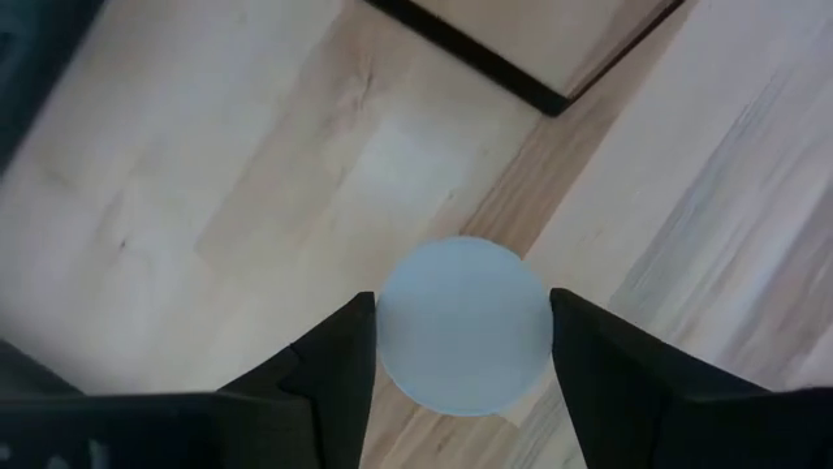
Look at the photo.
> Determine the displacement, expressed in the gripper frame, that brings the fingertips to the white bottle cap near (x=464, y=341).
Right by 0.000 meters; down by 0.002 meters; back by 0.011 meters.
